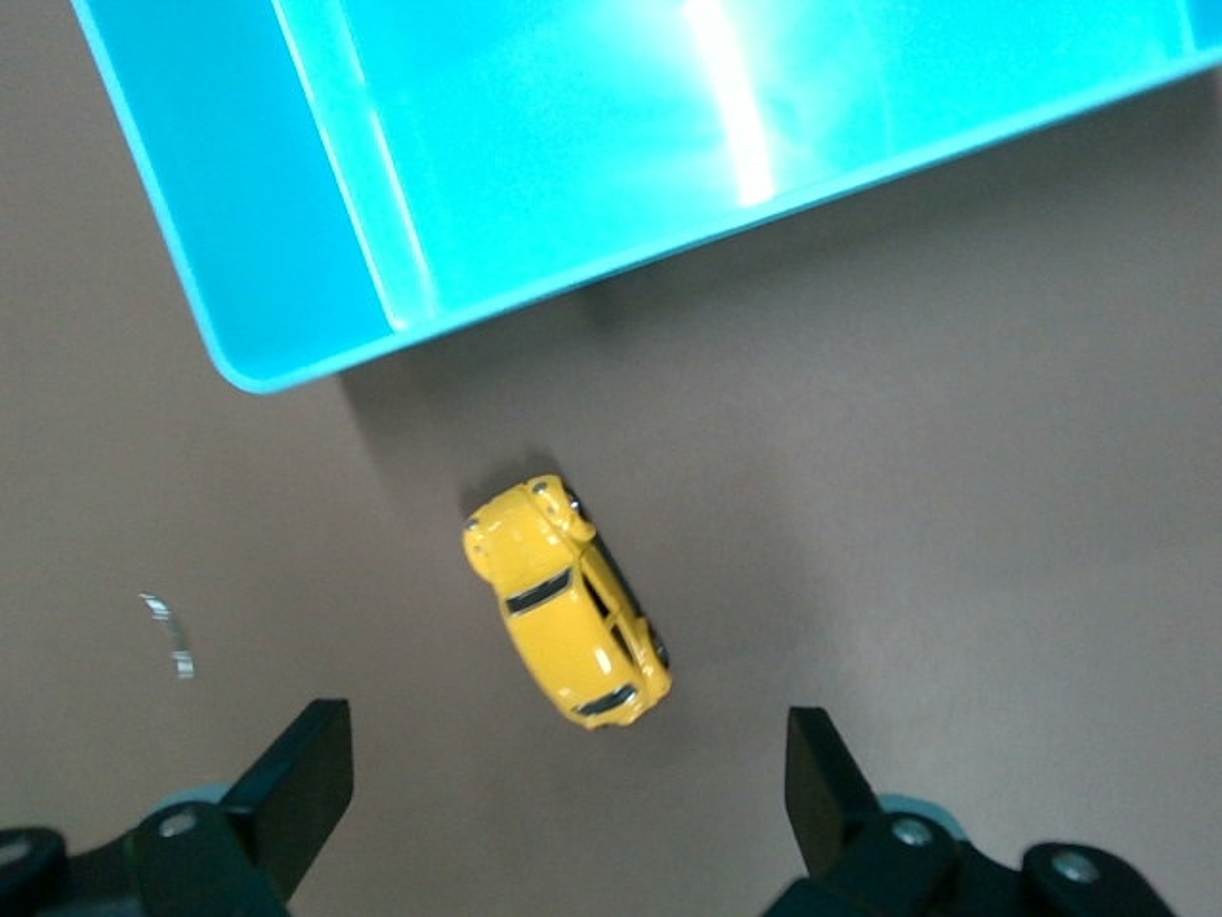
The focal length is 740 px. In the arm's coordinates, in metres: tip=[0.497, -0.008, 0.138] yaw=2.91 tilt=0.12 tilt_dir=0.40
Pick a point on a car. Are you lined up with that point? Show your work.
Car: pixel (568, 627)
Going straight down, the gripper lands at: (626, 562)
Error right in the image ~ -0.019 m
Error up in the image ~ -0.015 m
Image right, in the arm's axes = (cos(yaw), sin(yaw)) = (cos(2.91), sin(2.91)) = (-0.973, 0.230)
Image up, in the arm's axes = (-sin(yaw), cos(yaw)) = (-0.230, -0.973)
Move = error right * image right + error up * image up = -0.019 * (-0.973, 0.230) + (-0.015) * (-0.230, -0.973) = (0.022, 0.010) m
New position = tip + move = (0.497, -0.008) + (0.022, 0.010) = (0.519, 0.002) m
Distance to move = sqrt(0.022**2 + 0.010**2) = 0.024 m
Lined up (within 0.02 m)? 0.024 >= 0.02, so no
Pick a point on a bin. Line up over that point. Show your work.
Bin: pixel (289, 211)
Going straight down, the gripper lands at: (626, 562)
Error right in the image ~ -0.107 m
Error up in the image ~ 0.135 m
Image right, in the arm's axes = (cos(yaw), sin(yaw)) = (cos(2.91), sin(2.91)) = (-0.973, 0.230)
Image up, in the arm's axes = (-sin(yaw), cos(yaw)) = (-0.230, -0.973)
Move = error right * image right + error up * image up = -0.107 * (-0.973, 0.230) + 0.135 * (-0.230, -0.973) = (0.073, -0.156) m
New position = tip + move = (0.497, -0.008) + (0.073, -0.156) = (0.570, -0.164) m
Distance to move = sqrt(0.073**2 + (-0.156)**2) = 0.172 m
Lined up already (within 0.02 m)? 0.172 >= 0.02, so no
